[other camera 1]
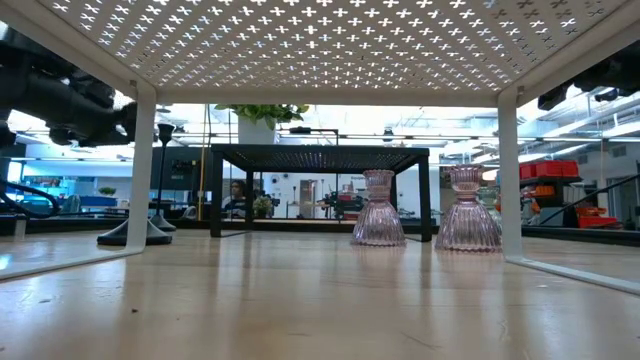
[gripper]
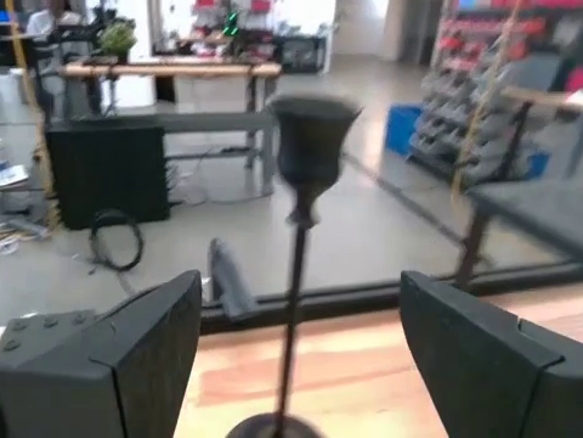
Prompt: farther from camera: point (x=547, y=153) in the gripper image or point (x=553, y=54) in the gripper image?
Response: It's point (x=547, y=153) in the gripper image.

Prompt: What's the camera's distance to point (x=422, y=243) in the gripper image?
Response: It's about 2.32 meters away.

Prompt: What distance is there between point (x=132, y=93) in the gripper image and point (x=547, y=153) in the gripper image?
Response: 3.53 meters

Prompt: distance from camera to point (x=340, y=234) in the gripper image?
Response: I'd estimate 2.36 meters.

